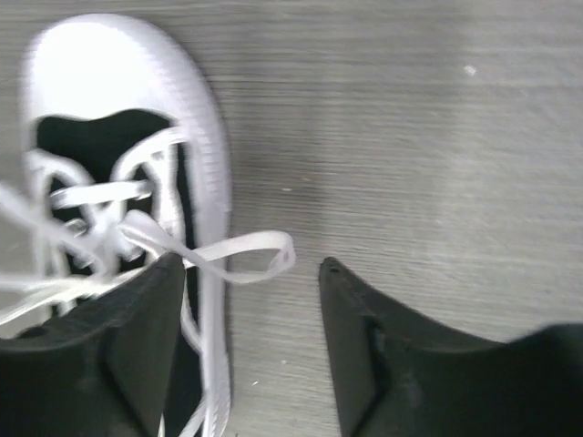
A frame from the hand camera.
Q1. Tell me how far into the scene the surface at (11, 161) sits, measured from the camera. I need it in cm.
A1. Looks like 22.6 cm.

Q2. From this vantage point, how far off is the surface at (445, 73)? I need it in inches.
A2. Roughly 7.6 in.

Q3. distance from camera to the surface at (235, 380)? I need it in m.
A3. Maybe 0.238 m.

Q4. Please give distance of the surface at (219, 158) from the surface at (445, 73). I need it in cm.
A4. The distance is about 11.6 cm.

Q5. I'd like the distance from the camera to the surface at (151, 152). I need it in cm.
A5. 17.3 cm, roughly.

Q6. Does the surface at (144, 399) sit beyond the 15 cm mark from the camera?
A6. no

